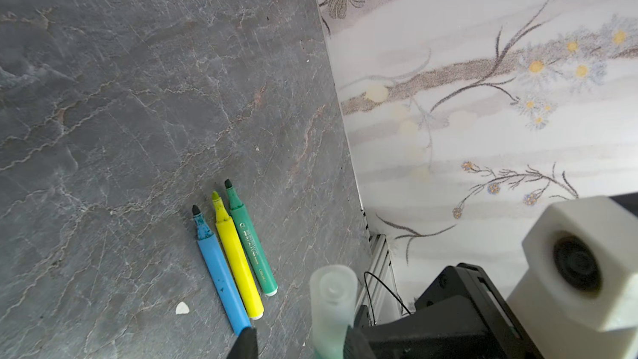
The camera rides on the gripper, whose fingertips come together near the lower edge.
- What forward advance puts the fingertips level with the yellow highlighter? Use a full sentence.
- Only counting the approach direction, the yellow highlighter is forward of the fingertip plane by 142 mm.
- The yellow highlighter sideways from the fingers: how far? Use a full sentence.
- The off-center distance of the yellow highlighter from the gripper centerline is 62 mm left.
